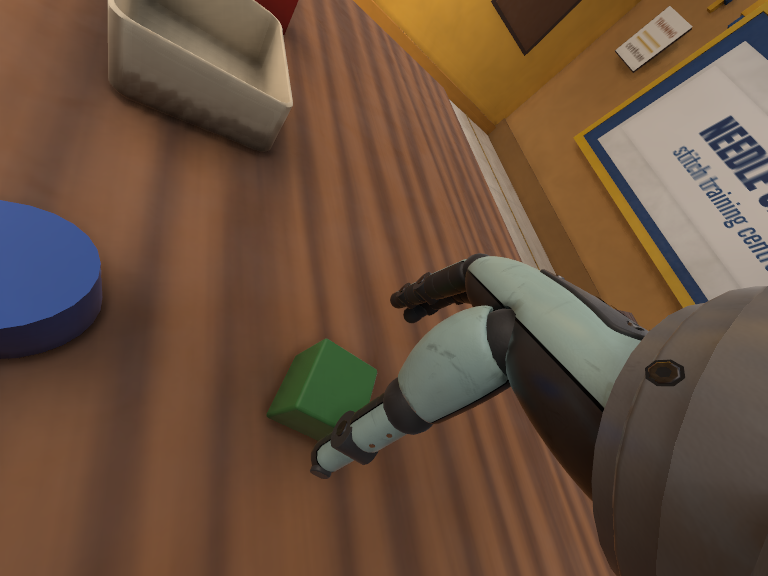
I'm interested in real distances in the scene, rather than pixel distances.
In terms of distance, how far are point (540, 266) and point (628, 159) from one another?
1.66 meters

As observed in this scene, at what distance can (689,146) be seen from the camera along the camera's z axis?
309.0 centimetres

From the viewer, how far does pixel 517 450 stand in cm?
29.7

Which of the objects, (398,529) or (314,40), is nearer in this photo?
(398,529)

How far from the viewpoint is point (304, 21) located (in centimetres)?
39.2

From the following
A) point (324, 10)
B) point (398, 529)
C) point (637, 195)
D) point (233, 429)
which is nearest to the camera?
point (233, 429)

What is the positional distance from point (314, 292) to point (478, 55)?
16.524 ft

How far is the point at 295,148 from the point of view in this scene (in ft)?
0.87

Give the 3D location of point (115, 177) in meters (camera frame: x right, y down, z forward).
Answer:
(-0.151, -0.062, 0.156)

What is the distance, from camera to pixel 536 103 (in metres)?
4.54

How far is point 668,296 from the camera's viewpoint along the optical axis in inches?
126.86

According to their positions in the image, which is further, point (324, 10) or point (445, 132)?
point (445, 132)

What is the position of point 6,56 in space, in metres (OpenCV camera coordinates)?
(-0.199, -0.122, 0.146)

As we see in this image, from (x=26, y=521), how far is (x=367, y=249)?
0.24 metres

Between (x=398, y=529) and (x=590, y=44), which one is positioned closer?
(x=398, y=529)

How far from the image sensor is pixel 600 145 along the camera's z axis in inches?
146.41

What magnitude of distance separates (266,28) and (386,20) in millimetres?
4132

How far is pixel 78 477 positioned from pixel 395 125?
1.634ft

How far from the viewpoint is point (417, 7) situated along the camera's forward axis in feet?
10.55

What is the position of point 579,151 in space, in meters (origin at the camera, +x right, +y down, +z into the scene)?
(2.827, -1.974, 4.020)

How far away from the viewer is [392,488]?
0.612ft

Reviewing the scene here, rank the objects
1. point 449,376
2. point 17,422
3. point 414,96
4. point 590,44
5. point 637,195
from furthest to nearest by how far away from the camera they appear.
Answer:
point 590,44
point 637,195
point 414,96
point 17,422
point 449,376

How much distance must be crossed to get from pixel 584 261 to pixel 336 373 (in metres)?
4.67
